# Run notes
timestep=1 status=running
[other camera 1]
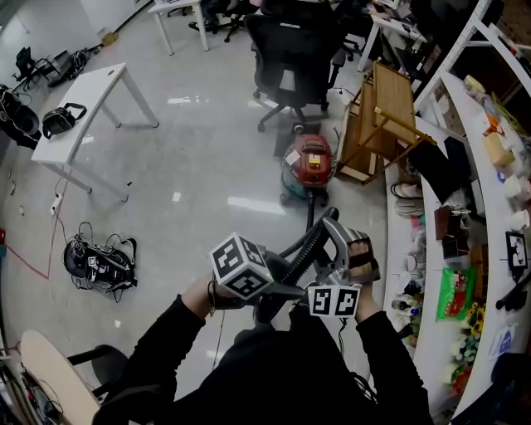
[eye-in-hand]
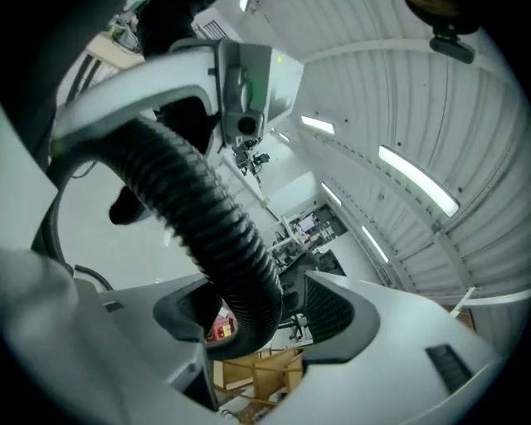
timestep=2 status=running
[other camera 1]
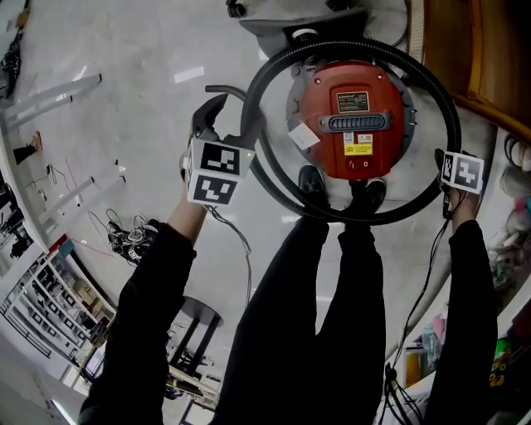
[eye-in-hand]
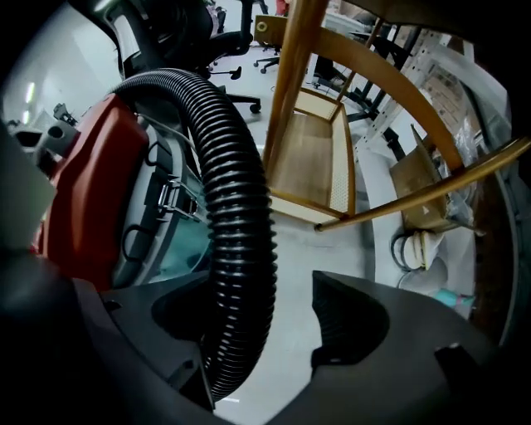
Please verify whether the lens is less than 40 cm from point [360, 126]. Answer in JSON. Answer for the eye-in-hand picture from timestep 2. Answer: {"result": false}
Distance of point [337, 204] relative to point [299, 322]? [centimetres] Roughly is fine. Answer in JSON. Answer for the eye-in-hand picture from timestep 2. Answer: {"result_cm": 45}
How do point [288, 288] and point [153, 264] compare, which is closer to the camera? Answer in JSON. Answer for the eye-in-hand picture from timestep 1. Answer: {"result": "point [153, 264]"}
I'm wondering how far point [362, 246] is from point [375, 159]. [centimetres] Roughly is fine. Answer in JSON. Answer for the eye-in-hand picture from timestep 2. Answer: {"result_cm": 36}
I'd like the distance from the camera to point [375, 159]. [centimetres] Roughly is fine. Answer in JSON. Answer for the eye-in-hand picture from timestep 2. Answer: {"result_cm": 37}
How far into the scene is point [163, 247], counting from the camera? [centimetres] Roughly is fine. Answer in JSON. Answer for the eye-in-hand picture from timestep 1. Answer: {"result_cm": 91}
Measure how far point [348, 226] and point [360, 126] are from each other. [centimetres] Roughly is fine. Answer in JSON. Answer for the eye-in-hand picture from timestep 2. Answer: {"result_cm": 77}
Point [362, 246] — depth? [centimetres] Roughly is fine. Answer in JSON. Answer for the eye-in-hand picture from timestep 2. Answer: {"result_cm": 44}
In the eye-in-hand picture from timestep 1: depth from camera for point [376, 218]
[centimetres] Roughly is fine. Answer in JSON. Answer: {"result_cm": 273}
